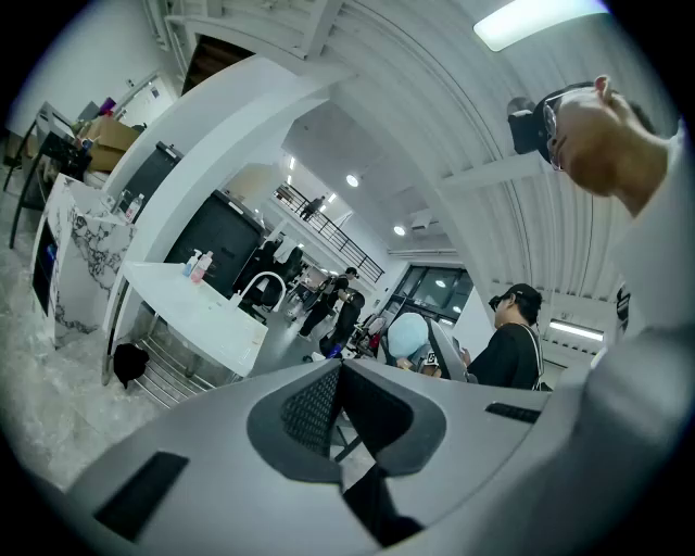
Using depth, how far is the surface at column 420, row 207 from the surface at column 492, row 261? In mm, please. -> 3628 mm
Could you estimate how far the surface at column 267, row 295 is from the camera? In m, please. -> 1.784 m
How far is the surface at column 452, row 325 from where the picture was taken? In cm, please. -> 416.8 cm
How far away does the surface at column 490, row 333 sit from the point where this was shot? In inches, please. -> 115.5 in
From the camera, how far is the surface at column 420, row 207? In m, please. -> 4.823 m
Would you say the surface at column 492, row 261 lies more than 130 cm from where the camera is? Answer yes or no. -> yes
